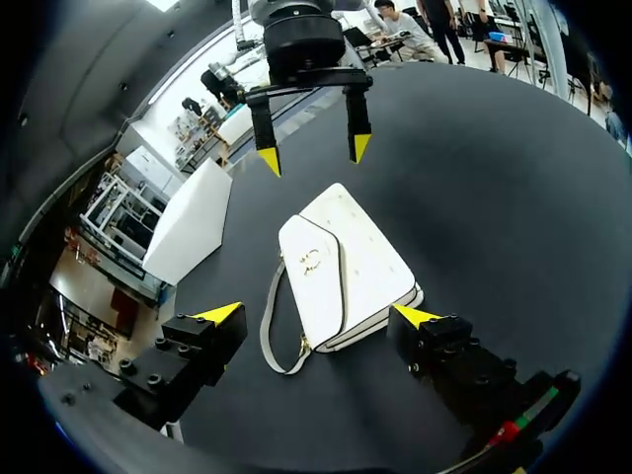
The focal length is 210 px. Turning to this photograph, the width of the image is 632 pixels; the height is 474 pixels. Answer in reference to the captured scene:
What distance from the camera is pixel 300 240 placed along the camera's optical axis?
0.286 metres

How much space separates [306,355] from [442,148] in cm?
40.5

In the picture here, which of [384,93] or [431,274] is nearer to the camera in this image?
[431,274]

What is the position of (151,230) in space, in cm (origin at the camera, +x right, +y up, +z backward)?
(-315.2, 8.9, -310.8)

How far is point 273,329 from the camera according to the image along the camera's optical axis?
30.0 cm

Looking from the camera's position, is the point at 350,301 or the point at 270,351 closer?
the point at 350,301

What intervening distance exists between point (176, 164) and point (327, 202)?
5.814 meters

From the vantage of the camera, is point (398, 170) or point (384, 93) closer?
point (398, 170)

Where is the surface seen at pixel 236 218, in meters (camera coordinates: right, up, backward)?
(-0.230, 0.048, -0.577)

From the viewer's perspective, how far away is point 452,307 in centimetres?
18.5

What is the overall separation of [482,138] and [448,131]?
75 millimetres

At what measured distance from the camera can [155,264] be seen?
522mm

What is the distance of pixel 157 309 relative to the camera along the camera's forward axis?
2744 mm

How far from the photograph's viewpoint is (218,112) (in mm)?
4170

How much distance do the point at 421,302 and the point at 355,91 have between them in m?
0.248

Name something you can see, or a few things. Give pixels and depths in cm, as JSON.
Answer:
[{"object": "strap", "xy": [266, 328], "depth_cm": 30.0}]

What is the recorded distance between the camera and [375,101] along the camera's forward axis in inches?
21.66

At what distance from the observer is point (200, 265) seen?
55.9 centimetres
